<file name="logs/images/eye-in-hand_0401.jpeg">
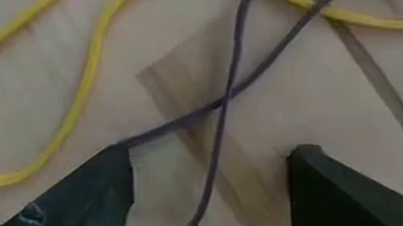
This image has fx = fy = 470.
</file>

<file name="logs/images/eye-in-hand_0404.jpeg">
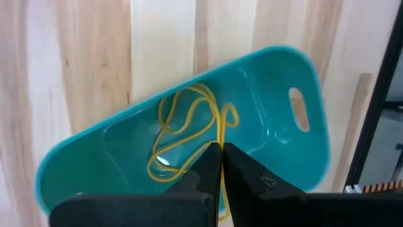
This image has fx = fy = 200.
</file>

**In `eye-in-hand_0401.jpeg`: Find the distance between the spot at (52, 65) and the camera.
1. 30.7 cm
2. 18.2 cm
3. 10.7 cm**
3

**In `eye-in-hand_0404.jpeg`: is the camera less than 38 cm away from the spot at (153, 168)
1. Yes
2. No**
1

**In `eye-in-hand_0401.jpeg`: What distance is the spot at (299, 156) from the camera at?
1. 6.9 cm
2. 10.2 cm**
2

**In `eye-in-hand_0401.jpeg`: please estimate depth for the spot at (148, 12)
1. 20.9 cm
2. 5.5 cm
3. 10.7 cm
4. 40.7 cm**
3

